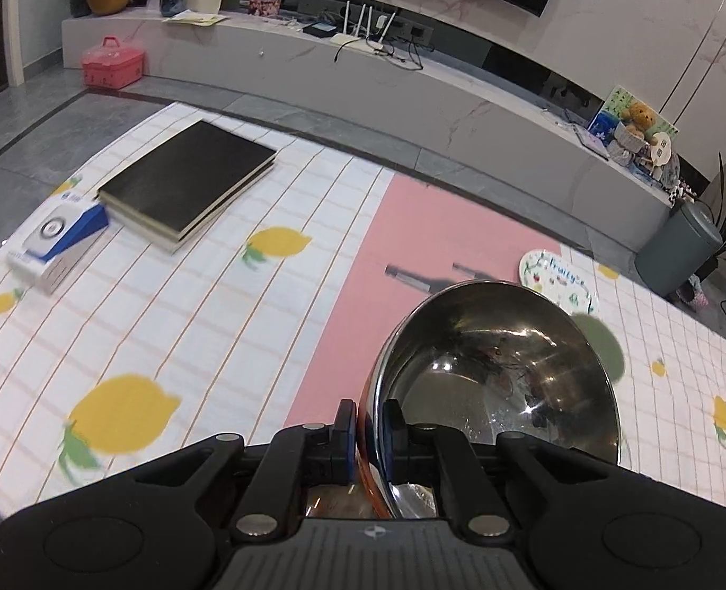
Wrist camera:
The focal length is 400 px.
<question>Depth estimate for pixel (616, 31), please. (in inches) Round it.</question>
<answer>approximately 42 in</answer>
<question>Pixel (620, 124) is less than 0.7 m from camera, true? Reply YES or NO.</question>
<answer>NO</answer>
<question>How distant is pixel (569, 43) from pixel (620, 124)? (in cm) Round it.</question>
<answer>approximately 40 cm</answer>
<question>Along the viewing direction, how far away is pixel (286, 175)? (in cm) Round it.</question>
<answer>approximately 52 cm</answer>
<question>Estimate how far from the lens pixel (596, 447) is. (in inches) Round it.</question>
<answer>approximately 6 in</answer>
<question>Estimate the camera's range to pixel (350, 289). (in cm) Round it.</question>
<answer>approximately 42 cm</answer>
